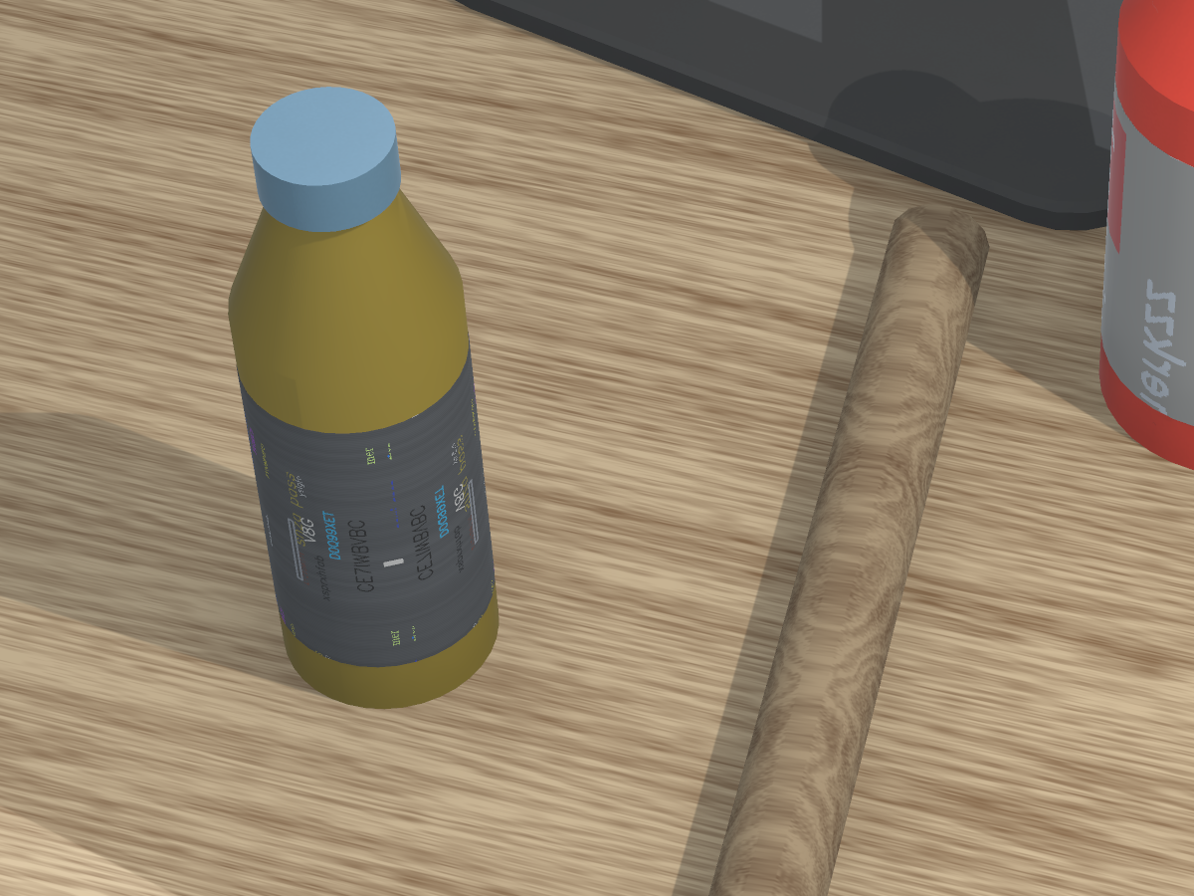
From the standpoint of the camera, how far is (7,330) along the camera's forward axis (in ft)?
3.293

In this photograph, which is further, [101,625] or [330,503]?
[101,625]

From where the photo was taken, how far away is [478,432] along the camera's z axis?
88.0 cm

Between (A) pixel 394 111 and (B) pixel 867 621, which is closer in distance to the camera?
(B) pixel 867 621

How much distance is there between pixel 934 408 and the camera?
940mm

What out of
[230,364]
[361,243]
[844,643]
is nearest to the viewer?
[361,243]

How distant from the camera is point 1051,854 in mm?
874

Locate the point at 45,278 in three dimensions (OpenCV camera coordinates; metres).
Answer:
(-0.141, -0.043, 1.016)

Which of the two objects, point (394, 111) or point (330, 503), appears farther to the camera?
point (394, 111)

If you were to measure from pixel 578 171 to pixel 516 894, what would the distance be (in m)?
0.232

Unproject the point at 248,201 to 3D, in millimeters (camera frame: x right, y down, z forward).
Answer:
(-90, -64, 1031)

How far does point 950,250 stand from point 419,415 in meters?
0.179

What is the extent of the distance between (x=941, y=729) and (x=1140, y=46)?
15.9 centimetres

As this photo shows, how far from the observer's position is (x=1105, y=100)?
1025mm

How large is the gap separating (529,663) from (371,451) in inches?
3.59

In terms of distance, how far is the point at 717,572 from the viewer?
935mm

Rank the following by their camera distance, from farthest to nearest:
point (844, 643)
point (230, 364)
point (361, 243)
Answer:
point (230, 364)
point (844, 643)
point (361, 243)

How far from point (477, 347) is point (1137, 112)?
18.9cm

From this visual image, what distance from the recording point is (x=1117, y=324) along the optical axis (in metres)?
0.940

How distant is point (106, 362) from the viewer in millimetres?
994

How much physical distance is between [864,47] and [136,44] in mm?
197

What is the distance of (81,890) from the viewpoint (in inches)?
34.71

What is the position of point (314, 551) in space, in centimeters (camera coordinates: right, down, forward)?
(-6.2, 2.3, 87.7)
